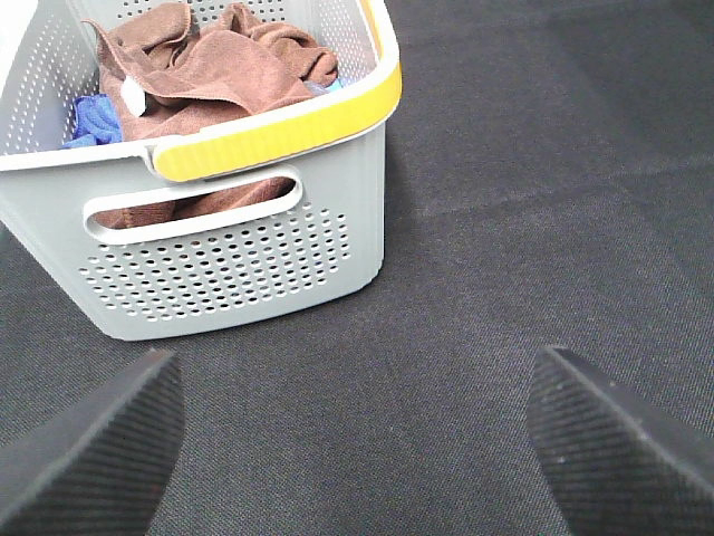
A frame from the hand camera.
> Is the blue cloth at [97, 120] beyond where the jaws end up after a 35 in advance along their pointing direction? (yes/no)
no
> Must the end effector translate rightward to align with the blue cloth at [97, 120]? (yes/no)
no
